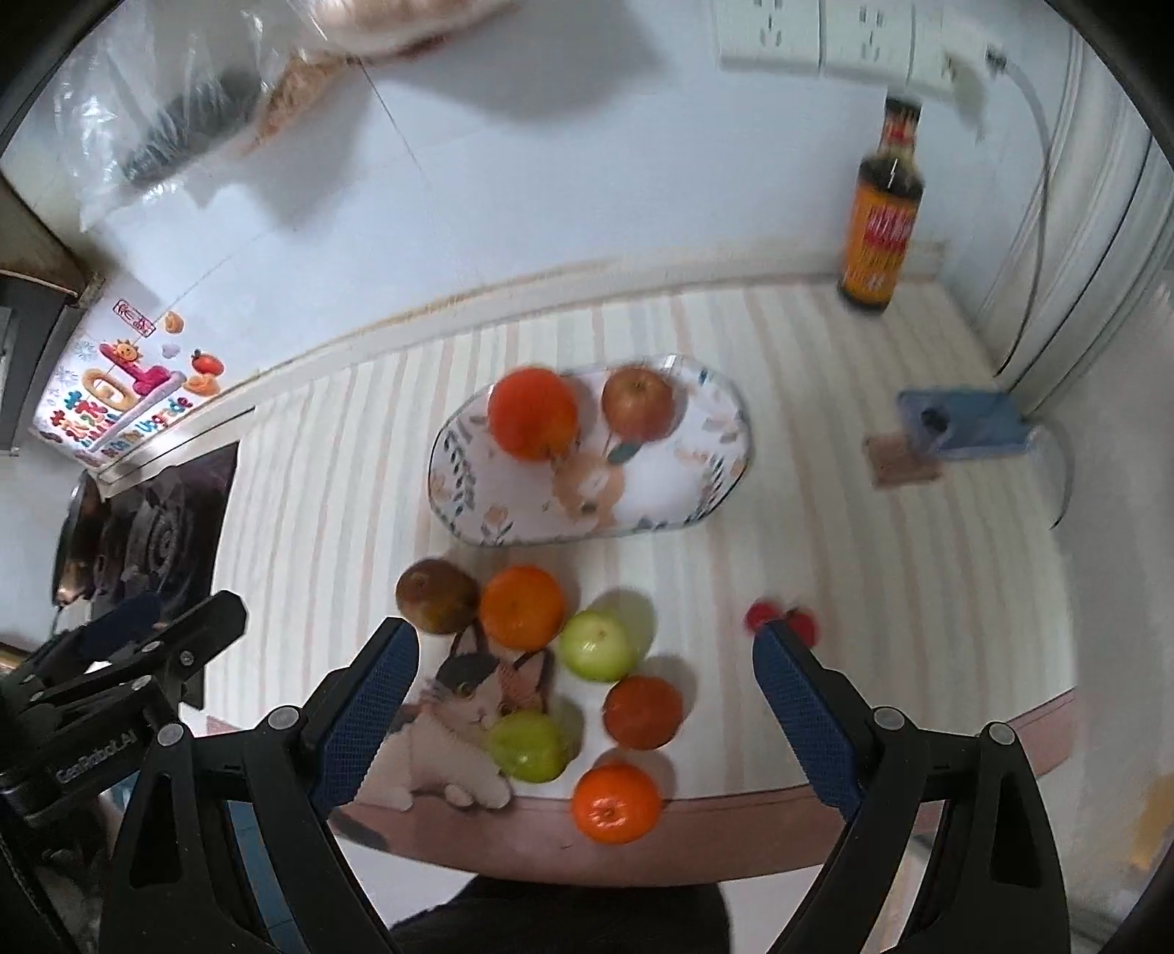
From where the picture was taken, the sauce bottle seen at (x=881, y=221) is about 28.1 centimeters away.
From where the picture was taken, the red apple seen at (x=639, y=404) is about 33.2 centimeters away.
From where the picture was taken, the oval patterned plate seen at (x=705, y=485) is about 35.1 centimeters away.
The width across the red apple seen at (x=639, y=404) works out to 5.8 centimeters.
